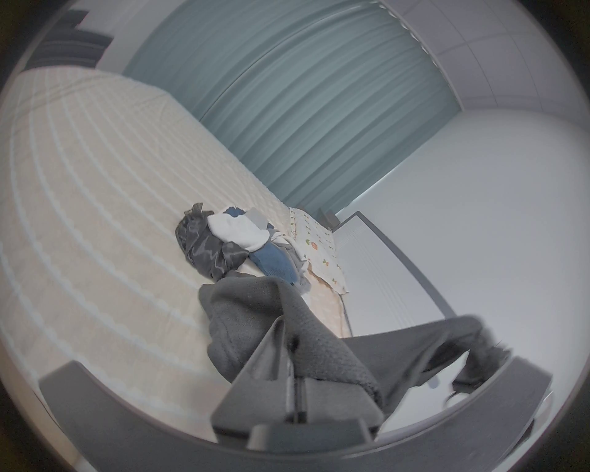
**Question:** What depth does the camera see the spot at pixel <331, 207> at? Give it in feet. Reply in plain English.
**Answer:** Looks like 5.7 feet.

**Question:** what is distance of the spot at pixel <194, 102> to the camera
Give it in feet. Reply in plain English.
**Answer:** Estimated at 3.7 feet.

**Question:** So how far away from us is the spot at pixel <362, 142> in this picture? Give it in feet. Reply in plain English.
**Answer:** Depth: 4.5 feet.

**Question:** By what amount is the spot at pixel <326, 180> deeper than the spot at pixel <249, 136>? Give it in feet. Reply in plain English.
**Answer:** I'd say 0.8 feet.

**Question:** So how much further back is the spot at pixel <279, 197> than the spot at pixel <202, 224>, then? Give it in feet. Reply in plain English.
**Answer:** by 4.2 feet

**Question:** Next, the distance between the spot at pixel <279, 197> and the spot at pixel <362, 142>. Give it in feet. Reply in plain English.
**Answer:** Around 3.4 feet.

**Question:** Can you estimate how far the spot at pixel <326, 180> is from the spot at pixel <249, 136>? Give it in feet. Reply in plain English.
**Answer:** Somewhere around 2.9 feet.

